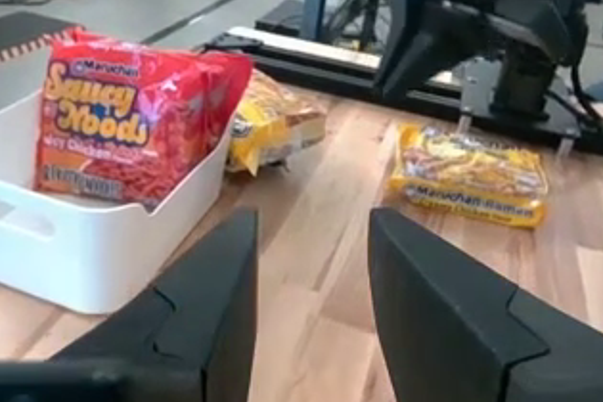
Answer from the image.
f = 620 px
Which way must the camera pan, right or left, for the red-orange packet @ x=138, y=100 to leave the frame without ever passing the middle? right
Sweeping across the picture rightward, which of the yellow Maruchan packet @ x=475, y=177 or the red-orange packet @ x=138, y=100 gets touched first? the red-orange packet
